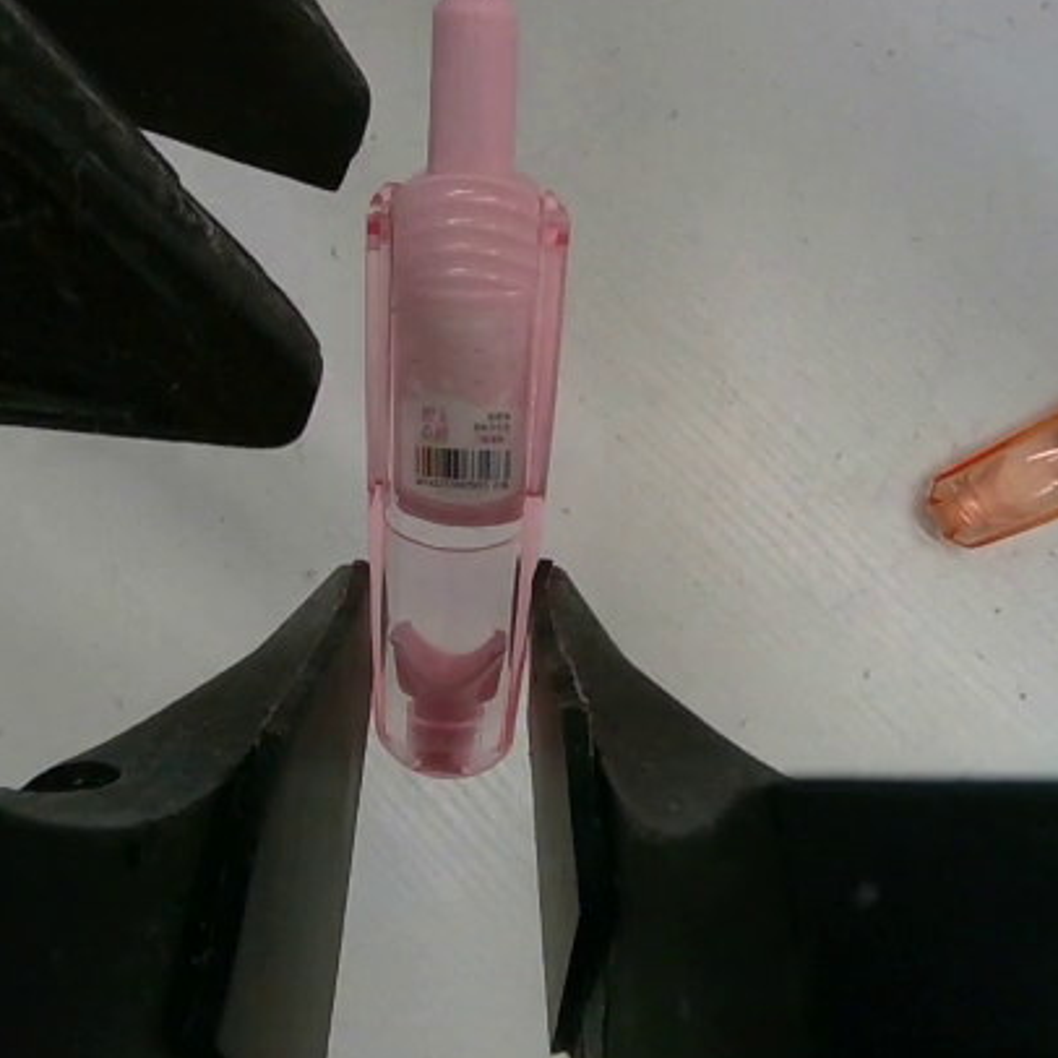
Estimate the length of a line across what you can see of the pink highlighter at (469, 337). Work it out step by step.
True size ≈ 2.7 cm
Edges: (368, 337), (558, 337)
Size in the image = 558 - 368 = 190 px
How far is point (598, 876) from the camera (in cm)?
6.0
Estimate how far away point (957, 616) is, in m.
0.257
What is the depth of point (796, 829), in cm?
3.4
